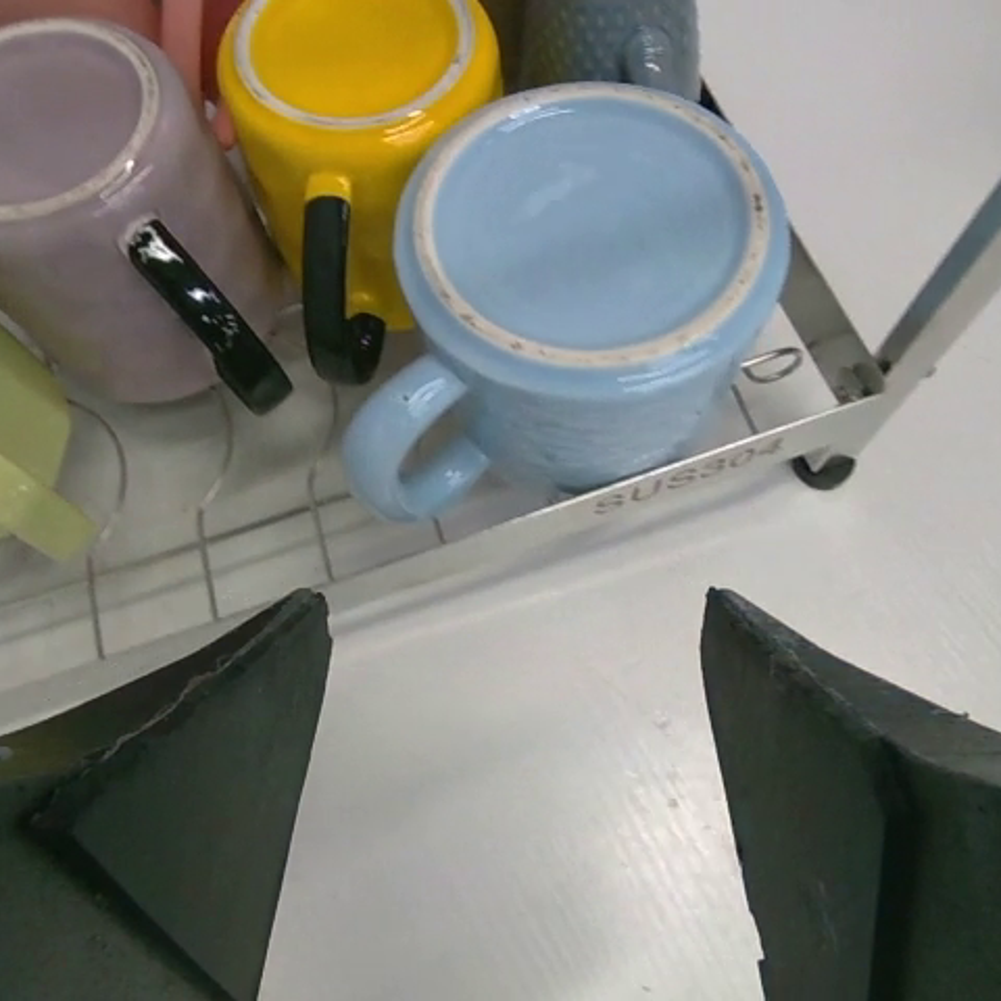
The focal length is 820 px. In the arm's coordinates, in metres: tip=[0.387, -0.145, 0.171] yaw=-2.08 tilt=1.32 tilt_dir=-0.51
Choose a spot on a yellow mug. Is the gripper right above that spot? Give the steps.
Yellow mug: at (338, 88)
Where the gripper would land: (512, 744)
Offset right in the picture ≈ -0.052 m
Offset up in the picture ≈ 0.155 m
Picture right, in the arm's axes = (cos(yaw), sin(yaw)) = (cos(-2.08), sin(-2.08)) = (-0.487, -0.873)
Picture up, in the arm's axes = (-sin(yaw), cos(yaw)) = (0.873, -0.487)
Move = offset right × picture right + offset up × picture up = -0.052 × (-0.487, -0.873) + 0.155 × (0.873, -0.487) = (0.161, -0.030) m
New position = tip + move = (0.387, -0.145) + (0.161, -0.030) = (0.548, -0.175) m
Length of the move = √(0.161² + (-0.030)²) = 0.164 m
Lined up (within 0.02 m)? 0.164 ≥ 0.02, so no
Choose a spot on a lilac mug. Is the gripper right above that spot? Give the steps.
Lilac mug: at (55, 155)
Where the gripper would land: (512, 744)
Offset right in the picture ≈ -0.126 m
Offset up in the picture ≈ 0.129 m
Picture right, in the arm's axes = (cos(yaw), sin(yaw)) = (cos(-2.08), sin(-2.08)) = (-0.487, -0.873)
Picture up, in the arm's axes = (-sin(yaw), cos(yaw)) = (0.873, -0.487)
Move = offset right × picture right + offset up × picture up = -0.126 × (-0.487, -0.873) + 0.129 × (0.873, -0.487) = (0.174, 0.047) m
New position = tip + move = (0.387, -0.145) + (0.174, 0.047) = (0.561, -0.098) m
Length of the move = √(0.174² + 0.047²) = 0.180 m
Lined up (within 0.02 m)? 0.180 ≥ 0.02, so no
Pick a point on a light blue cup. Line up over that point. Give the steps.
Light blue cup: at (593, 249)
Where the gripper would land: (512, 744)
Offset right in the picture ≈ 0.019 m
Offset up in the picture ≈ 0.102 m
Picture right, in the arm's axes = (cos(yaw), sin(yaw)) = (cos(-2.08), sin(-2.08)) = (-0.487, -0.873)
Picture up, in the arm's axes = (-sin(yaw), cos(yaw)) = (0.873, -0.487)
Move = offset right × picture right + offset up × picture up = 0.019 × (-0.487, -0.873) + 0.102 × (0.873, -0.487) = (0.080, -0.066) m
New position = tip + move = (0.387, -0.145) + (0.080, -0.066) = (0.467, -0.211) m
Length of the move = √(0.080² + (-0.066)²) = 0.104 m
Lined up before the move (within 0.02 m)? 0.104 ≥ 0.02, so no
